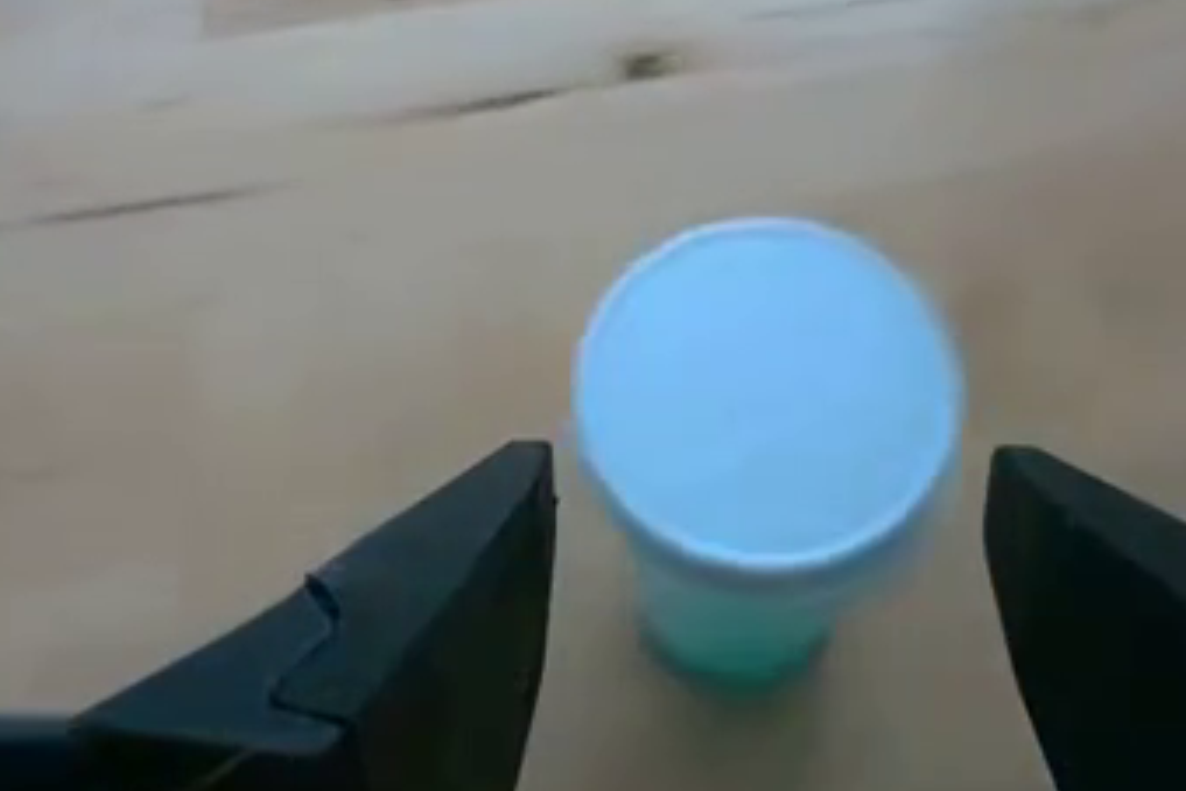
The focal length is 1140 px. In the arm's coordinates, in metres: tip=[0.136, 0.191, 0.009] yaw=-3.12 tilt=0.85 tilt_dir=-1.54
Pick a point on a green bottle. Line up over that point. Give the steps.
Green bottle: at (753, 453)
Spot straight below the gripper: (794, 501)
Gap right in the image ≈ -0.005 m
Gap up in the image ≈ -0.008 m (as if seen from straight overhead; perspective puts the point's pixel above the landing spot)
Image right, in the arm's axes = (cos(yaw), sin(yaw)) = (cos(-3.12), sin(-3.12)) = (-1.000, -0.022)
Image up, in the arm's axes = (-sin(yaw), cos(yaw)) = (0.022, -1.000)
Move = gap right × image right + gap up × image up = -0.005 × (-1.000, -0.022) + (-0.008) × (0.022, -1.000) = (0.005, 0.008) m
Goal = tip + move = (0.136, 0.191) + (0.005, 0.008) = (0.141, 0.199) m
Distance to move = √(0.005² + 0.008²) = 0.009 m
Lined up to begin with (within 0.02 m)? 0.009 < 0.02, so yes
